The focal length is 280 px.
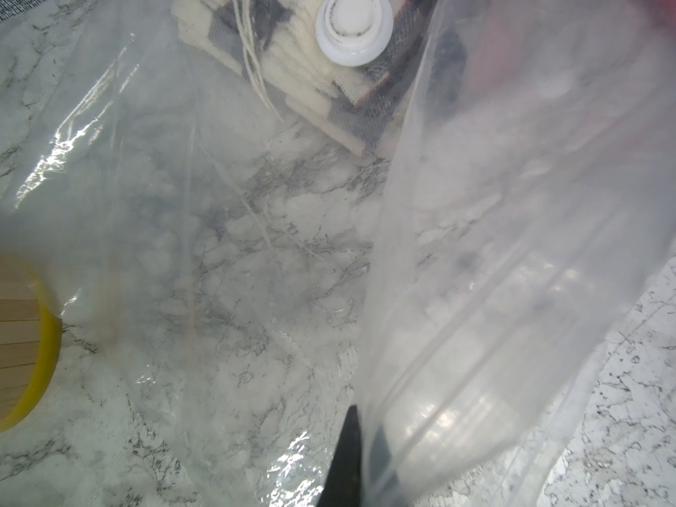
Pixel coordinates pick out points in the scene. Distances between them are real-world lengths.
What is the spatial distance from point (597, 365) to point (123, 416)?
1.207 feet

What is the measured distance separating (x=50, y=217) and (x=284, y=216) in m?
0.253

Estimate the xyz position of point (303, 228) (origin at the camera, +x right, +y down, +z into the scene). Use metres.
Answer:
(-0.027, -0.019, 0.231)

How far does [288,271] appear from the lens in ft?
0.753

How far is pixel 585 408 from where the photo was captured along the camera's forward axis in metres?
0.176

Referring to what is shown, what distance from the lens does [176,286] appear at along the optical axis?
0.824 feet

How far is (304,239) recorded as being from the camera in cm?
23.0

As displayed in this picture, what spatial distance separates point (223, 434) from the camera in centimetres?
22.8

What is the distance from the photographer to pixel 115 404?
25.5 centimetres

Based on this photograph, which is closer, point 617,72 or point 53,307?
point 617,72

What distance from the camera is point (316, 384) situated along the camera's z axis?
215 mm

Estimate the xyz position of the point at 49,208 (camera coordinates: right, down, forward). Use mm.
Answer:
(-291, -43, 300)

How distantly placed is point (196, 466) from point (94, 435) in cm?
10.3

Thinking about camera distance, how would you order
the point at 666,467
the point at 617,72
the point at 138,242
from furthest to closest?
1. the point at 138,242
2. the point at 617,72
3. the point at 666,467

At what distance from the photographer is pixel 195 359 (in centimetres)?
24.0

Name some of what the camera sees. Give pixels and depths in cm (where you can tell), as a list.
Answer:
- vacuum bag (511, 263)
- valve (353, 31): 18.9 cm

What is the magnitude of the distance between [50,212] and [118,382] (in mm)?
179
